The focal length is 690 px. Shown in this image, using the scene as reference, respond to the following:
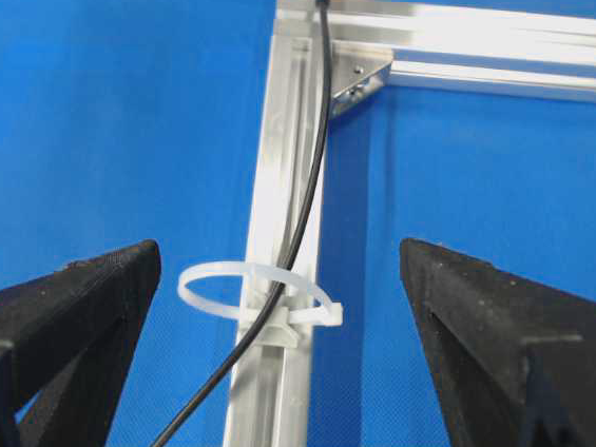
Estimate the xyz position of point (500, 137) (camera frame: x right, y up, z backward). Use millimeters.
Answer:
(97, 41, -332)

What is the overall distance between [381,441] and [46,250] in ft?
0.52

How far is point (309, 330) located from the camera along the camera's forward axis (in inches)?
9.84

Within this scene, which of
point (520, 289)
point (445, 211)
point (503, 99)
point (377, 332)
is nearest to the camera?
point (520, 289)

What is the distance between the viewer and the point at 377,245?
0.30 meters

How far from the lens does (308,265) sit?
0.26 meters

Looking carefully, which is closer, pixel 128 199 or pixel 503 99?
pixel 128 199

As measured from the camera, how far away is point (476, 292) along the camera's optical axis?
113 mm

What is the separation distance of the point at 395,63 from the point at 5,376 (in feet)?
0.91

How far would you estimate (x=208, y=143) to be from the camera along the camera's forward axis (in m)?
0.32

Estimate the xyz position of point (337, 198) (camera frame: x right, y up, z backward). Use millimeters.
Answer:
(18, 11, -311)

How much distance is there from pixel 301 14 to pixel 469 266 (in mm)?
232

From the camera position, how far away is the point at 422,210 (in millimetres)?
311

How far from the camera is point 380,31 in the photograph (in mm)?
326

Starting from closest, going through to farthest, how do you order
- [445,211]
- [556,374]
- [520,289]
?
[556,374], [520,289], [445,211]

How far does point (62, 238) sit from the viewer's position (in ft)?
0.97

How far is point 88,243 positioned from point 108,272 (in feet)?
0.59

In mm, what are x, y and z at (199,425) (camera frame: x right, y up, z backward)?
(-37, -77, -260)

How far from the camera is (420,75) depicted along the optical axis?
0.33 metres

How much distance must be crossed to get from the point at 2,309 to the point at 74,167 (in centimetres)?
22.1

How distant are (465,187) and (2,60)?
0.23 metres

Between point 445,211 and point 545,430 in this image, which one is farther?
point 445,211

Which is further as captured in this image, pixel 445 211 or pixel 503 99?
pixel 503 99
